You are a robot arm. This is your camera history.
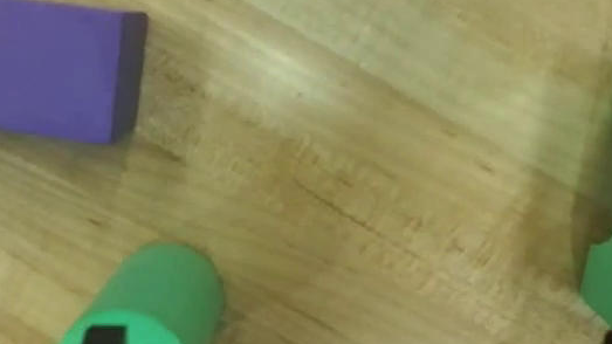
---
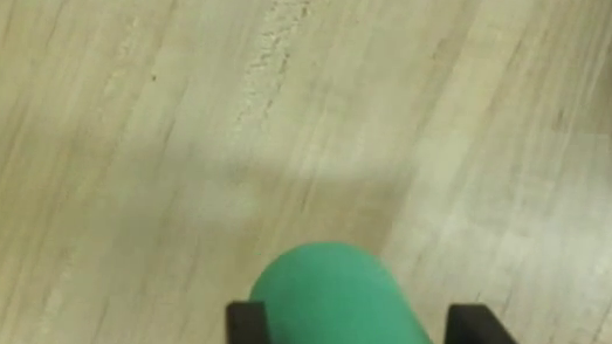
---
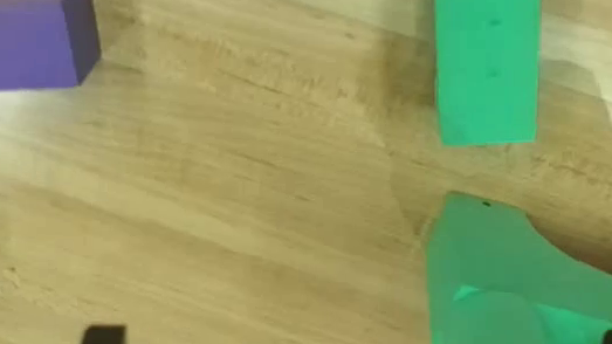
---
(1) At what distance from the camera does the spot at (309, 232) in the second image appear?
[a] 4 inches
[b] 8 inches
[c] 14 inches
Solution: c
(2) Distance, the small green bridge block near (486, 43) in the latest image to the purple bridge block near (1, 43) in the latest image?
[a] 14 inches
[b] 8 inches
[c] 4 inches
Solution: b
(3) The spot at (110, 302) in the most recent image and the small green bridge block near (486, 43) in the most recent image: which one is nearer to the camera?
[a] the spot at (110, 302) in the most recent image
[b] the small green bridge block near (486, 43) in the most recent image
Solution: b
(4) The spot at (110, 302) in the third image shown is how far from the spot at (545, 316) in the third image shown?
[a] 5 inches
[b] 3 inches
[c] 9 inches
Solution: c
